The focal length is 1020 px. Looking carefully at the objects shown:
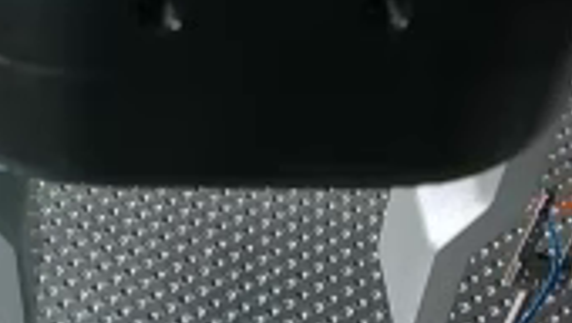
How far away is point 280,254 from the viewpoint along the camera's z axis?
0.735 m

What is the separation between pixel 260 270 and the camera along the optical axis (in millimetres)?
716

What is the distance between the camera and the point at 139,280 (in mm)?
690

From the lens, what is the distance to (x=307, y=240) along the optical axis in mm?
751

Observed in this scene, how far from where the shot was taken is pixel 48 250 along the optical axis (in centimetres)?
69.7

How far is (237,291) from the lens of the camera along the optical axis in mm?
698

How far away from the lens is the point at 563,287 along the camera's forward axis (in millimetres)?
755
